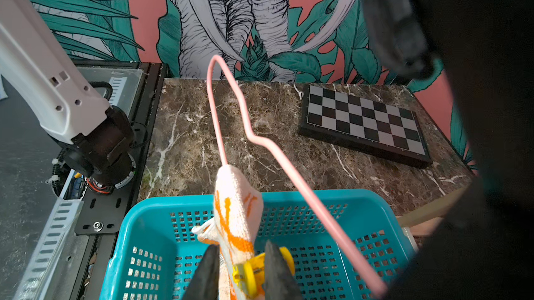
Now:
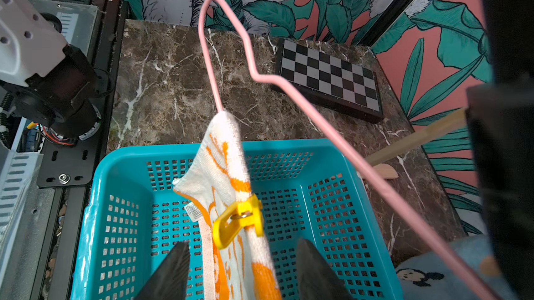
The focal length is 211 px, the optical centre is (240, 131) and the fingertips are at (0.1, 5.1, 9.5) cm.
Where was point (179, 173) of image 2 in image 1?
[201, 224]
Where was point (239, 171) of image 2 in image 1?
[242, 229]
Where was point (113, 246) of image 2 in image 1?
out of view
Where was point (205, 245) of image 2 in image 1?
out of view
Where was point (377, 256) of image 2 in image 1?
out of view
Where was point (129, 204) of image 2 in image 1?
[152, 256]
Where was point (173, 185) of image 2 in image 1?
[196, 237]
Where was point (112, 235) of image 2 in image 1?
[132, 291]
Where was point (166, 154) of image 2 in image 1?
[189, 205]
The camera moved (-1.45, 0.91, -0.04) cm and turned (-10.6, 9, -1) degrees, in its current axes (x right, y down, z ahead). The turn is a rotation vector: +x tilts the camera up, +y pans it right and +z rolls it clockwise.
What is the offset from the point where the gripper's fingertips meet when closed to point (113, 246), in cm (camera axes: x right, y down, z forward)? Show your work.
In image 1: out of view, so can't triangulate
Depth ~ 23.6 cm
Right of the camera ~ -14.2 cm
Down from the camera ~ 12.0 cm
Offset = (right, down, depth) - fingertips = (-14.2, 12.0, 23.6) - (0.1, 5.1, 9.5) = (-14.3, 6.9, 14.1) cm
Between the fingers? no
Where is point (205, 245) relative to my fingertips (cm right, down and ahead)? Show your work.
In image 1: out of view, so can't triangulate
Depth ~ 31.4 cm
Right of the camera ~ -5.2 cm
Down from the camera ~ 15.9 cm
Offset = (right, down, depth) - fingertips = (-5.2, 15.9, 31.4) - (0.1, 5.1, 9.5) = (-5.3, 10.8, 21.9) cm
Between the fingers? no
